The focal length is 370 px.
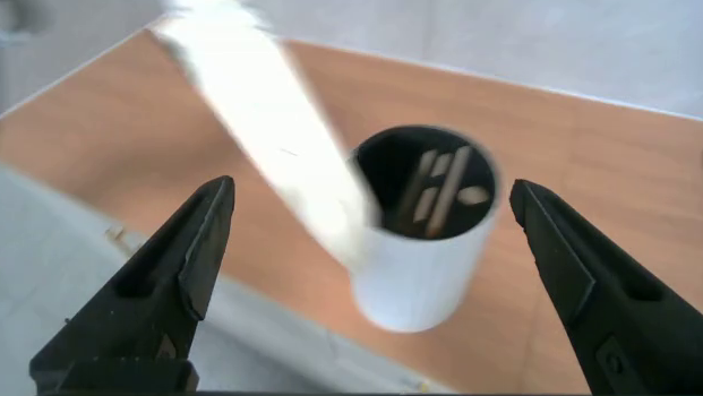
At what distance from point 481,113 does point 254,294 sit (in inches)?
20.78

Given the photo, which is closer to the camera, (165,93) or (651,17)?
(651,17)

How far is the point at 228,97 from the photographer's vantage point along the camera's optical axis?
183 mm

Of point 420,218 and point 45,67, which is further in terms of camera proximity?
point 45,67

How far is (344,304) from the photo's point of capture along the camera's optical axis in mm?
486

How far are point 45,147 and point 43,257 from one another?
0.320 metres

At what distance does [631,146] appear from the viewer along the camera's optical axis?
24.90 inches

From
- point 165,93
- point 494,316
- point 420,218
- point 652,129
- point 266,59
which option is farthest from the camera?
point 165,93

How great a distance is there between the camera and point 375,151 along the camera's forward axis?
1.202 ft

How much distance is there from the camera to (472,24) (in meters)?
0.685

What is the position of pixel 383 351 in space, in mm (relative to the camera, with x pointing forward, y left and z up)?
(441, -38, -185)

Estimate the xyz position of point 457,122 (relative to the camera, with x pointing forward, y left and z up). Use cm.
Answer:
(70.7, -20.3, 14.4)

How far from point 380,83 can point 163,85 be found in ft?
1.746

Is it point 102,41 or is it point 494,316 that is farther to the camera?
point 102,41

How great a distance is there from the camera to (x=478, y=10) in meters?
0.663

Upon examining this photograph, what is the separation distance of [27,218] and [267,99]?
3.331ft

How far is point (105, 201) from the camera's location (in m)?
0.663

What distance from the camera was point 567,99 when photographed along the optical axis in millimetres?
695

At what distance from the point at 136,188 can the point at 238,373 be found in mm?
793

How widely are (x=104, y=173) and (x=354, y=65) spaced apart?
57.2 centimetres

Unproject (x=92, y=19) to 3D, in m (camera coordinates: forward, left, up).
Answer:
(0.862, 0.620, 0.427)

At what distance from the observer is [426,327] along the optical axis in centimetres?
44.8

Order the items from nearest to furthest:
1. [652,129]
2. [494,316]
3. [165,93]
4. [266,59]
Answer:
[266,59]
[494,316]
[652,129]
[165,93]
